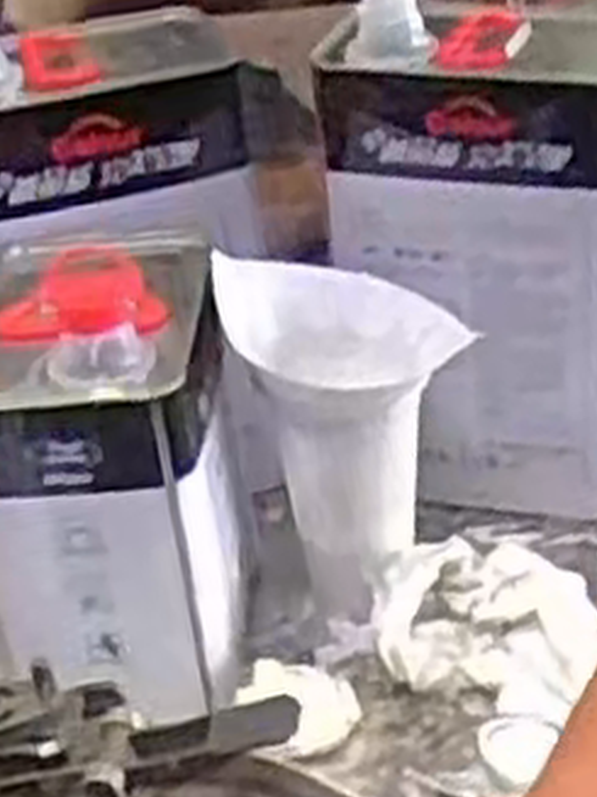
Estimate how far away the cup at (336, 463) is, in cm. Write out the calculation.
Edge pixels: (338, 268), (338, 622)
Physical size: about 18.2 cm
Size in the image = 622 - 268 = 354 px
Focal length: about 1660 px
Depth = focal length * physical size / size in the image = 1660 * 18.2 / 354 = 85.3 cm
